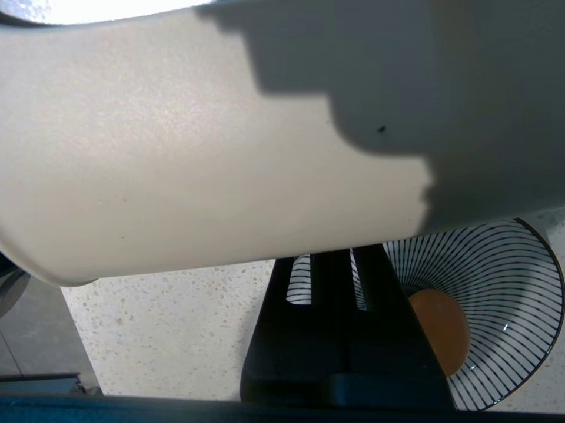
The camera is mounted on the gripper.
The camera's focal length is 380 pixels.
[request] Distance of the point at x=169, y=280 relative to the egg seen at x=441, y=329 (inches)? A rough figure will do. Answer in JSON.
[reply] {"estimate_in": 7}
[request] How far away does the egg seen at x=441, y=329 sit from the point where this was shot (inches)? A rough figure will do. Answer in JSON.
[reply] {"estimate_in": 9}
[request] Work out whether the point at x=169, y=280 or the point at x=5, y=287 is the more distant one. Answer in JSON.
[reply] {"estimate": "point at x=5, y=287"}
[request] Please report the distance between the lens and the point at x=524, y=321. (Unit: inches) A rough figure will do. Answer in JSON.
[reply] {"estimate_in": 10}
[request] What distance separates the point at x=42, y=362 from the camera (inches)? A rough figure will do. Answer in JSON.
[reply] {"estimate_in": 50}
